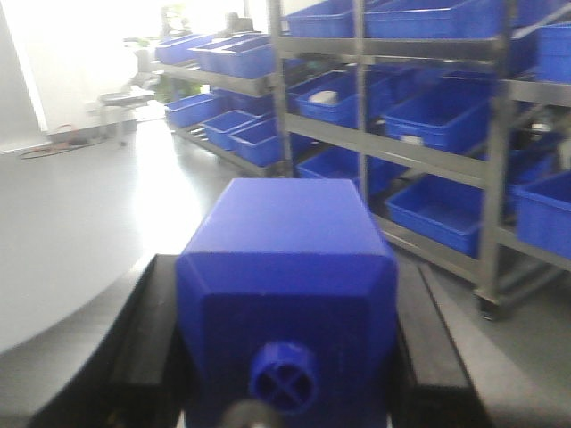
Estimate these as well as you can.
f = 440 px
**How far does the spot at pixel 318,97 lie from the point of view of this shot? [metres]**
2.28 m

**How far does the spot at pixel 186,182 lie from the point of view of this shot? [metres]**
3.08 m

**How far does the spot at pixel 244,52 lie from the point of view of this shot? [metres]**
2.49 m

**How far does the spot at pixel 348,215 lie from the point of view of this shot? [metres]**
0.10 m

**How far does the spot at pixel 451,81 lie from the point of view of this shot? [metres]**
1.92 m

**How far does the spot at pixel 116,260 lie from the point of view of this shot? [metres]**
2.21 m

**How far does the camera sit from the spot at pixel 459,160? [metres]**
1.61 m

